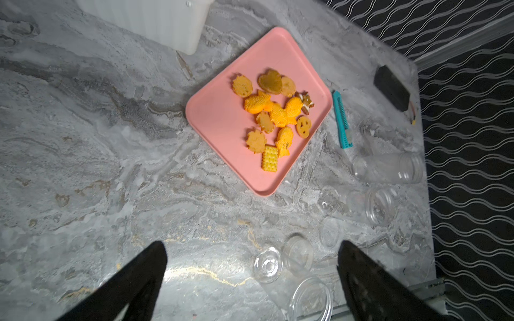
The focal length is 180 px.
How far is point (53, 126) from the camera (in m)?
0.233
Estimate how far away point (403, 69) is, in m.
0.657
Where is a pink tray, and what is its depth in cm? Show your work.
Pixel: (218, 118)
Edge pixels: (228, 65), (301, 151)
Size in pixels = √((301 - 228)² + (151 - 65)²) = 113 px
True size ≈ 22.2 cm
Distance = focal length · true size / size in pixels = 180 · 22.2 / 113 = 35.4 cm
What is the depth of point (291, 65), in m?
0.419
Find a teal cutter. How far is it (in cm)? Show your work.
Pixel: (345, 135)
Edge pixels: (337, 91), (347, 147)
Size in pixels = √((347 - 337)² + (147 - 91)²) = 57 px
True size ≈ 14.0 cm
Distance = focal length · true size / size in pixels = 180 · 14.0 / 57 = 44.2 cm
